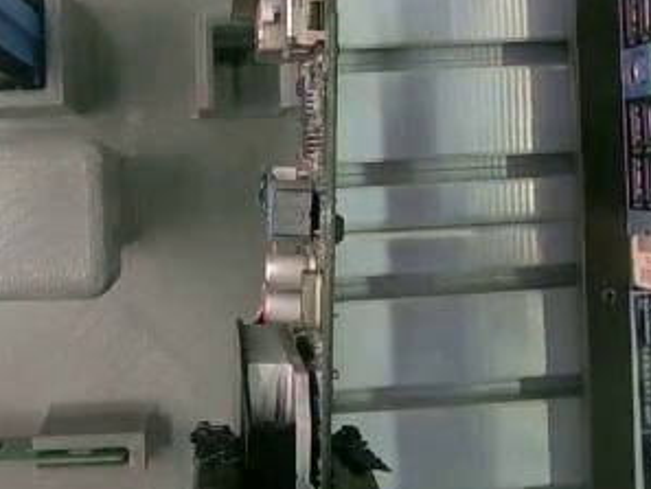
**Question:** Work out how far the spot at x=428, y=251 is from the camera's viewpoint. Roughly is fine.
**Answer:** 31cm

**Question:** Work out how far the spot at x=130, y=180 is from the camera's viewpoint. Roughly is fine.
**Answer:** 29cm

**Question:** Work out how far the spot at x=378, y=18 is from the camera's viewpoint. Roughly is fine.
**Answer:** 30cm

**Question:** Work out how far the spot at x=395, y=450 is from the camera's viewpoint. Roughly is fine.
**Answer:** 32cm

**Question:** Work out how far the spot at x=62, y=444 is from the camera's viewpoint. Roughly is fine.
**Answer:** 27cm

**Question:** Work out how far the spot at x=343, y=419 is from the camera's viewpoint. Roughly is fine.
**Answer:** 31cm

